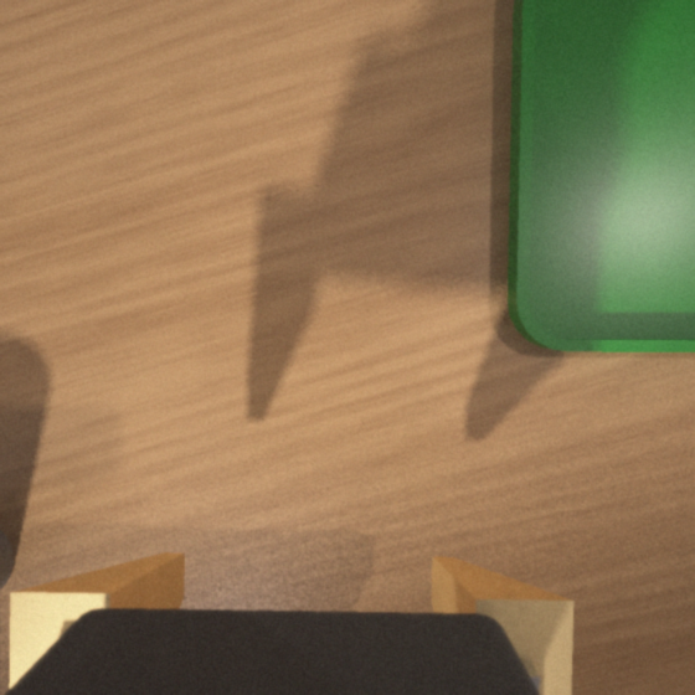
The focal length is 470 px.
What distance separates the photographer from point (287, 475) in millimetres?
197

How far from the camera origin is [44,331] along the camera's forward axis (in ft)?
0.65

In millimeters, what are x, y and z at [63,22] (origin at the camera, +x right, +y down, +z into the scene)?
(-115, -132, 191)

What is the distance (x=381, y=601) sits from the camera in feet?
0.65

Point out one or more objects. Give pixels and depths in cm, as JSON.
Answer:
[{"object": "tray", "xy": [603, 175], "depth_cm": 18.3}]

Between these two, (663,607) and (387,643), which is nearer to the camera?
(387,643)

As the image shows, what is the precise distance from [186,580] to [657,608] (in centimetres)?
19.6

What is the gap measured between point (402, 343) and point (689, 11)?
16.5 centimetres

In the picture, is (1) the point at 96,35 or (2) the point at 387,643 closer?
(2) the point at 387,643

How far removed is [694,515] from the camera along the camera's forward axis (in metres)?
0.19

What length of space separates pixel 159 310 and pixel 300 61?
116 mm

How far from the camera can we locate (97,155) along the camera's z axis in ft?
0.64

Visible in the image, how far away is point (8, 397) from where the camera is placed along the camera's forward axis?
0.658 ft

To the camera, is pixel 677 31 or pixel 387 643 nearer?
pixel 387 643

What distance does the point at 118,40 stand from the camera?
0.626 feet

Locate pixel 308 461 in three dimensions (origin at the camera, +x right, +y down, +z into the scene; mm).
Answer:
(-16, 47, 197)

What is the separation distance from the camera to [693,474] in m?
0.19
